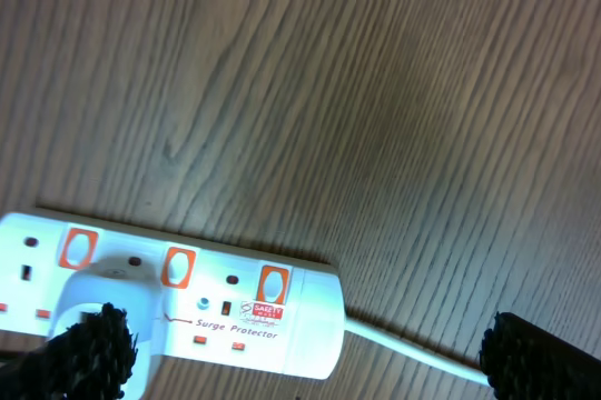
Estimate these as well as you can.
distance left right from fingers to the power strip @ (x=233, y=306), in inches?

Approximately 1.9 in left.

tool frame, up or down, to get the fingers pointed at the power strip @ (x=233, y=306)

It's down in the gripper's frame.

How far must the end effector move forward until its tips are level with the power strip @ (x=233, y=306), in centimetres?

Something like 9.0 cm.

